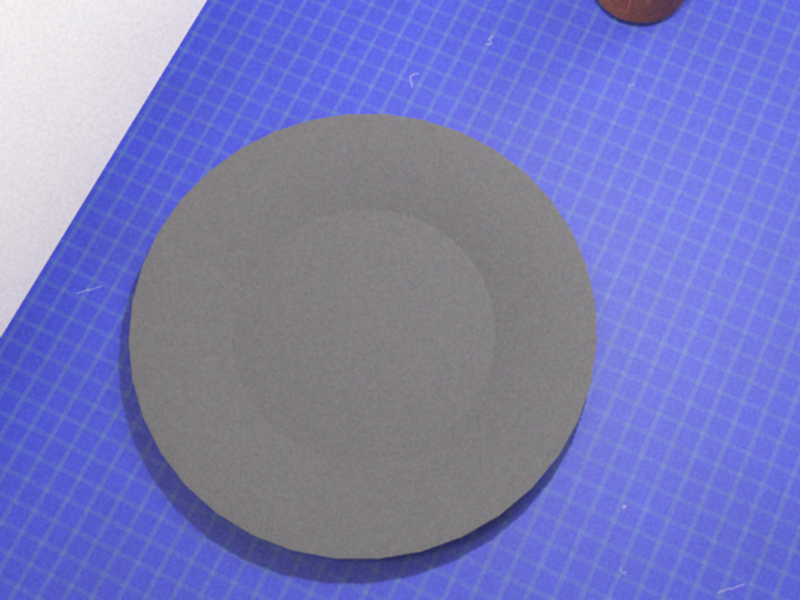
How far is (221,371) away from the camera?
60.9 centimetres

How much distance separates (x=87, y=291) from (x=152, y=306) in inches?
1.72

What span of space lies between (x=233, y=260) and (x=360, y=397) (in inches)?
3.87

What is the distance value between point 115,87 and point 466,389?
0.785ft

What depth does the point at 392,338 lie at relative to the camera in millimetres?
614

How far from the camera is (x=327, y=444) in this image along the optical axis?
1.959ft

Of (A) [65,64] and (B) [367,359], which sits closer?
(A) [65,64]

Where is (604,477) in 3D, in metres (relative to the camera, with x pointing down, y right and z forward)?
(0.087, 0.100, 0.592)

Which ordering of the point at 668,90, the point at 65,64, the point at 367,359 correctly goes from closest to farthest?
the point at 65,64 < the point at 367,359 < the point at 668,90

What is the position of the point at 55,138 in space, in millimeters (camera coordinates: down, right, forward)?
(-79, -168, 593)

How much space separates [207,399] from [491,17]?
0.266 metres

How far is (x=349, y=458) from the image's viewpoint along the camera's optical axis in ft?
1.951

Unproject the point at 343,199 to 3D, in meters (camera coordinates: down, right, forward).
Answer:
(-0.053, -0.030, 0.639)

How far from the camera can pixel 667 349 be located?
613 mm

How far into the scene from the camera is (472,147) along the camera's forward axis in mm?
635

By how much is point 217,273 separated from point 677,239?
0.239m

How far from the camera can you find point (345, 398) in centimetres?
60.5

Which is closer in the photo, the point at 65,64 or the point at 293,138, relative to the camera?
the point at 65,64

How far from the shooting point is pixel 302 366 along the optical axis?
611 millimetres

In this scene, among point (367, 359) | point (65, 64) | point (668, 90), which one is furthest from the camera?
point (668, 90)

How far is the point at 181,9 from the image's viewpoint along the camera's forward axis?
663mm

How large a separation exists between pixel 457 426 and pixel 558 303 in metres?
0.080
